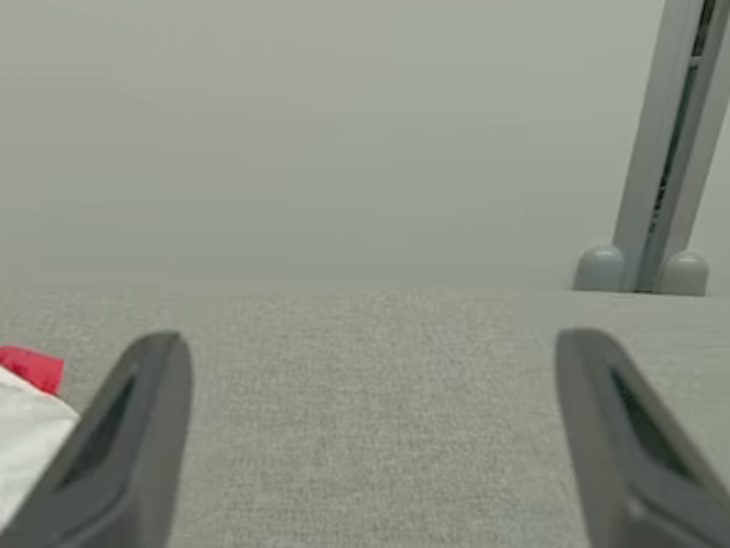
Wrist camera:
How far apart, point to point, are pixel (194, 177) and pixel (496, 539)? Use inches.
It's about 20.8 inches.
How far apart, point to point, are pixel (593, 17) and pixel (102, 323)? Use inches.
It's about 18.3 inches.
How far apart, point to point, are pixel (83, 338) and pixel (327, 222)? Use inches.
It's about 16.2 inches.
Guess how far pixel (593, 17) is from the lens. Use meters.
About 0.684 meters.
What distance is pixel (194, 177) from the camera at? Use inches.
Roughly 29.1 inches from the viewpoint.
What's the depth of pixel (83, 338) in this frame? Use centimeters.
Roughly 36.2 centimeters.
